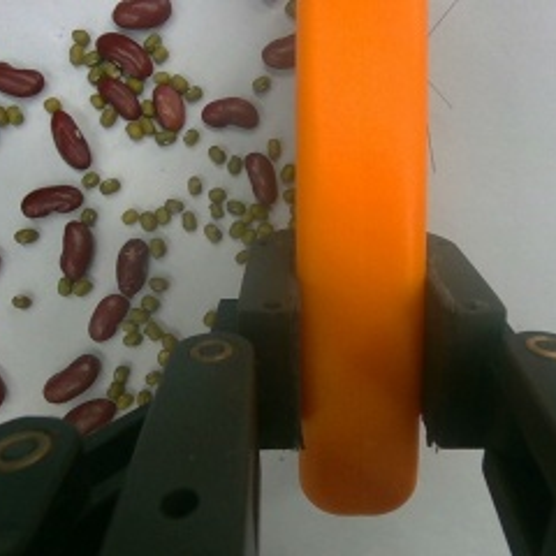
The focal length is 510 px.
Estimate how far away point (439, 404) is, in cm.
7.9
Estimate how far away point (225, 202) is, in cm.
14.6
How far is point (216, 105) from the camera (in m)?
0.143
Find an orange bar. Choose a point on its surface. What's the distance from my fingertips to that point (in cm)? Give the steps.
Where the fingertips would meet: at (351, 307), depth ≈ 11.2 cm
Orange bar: at (362, 110), depth ≈ 7.8 cm
Ahead = object depth - fingertip depth = 7.8 - 11.2 = -3.4 cm
Right of the fingertips ≈ -0.1 cm
Down from the fingertips ≈ -3.2 cm
Distance = sqrt(ahead^2 + right^2 + down^2) = sqrt((-3.4)^2 + (-0.1)^2 + (-3.2)^2) = 4.7 cm
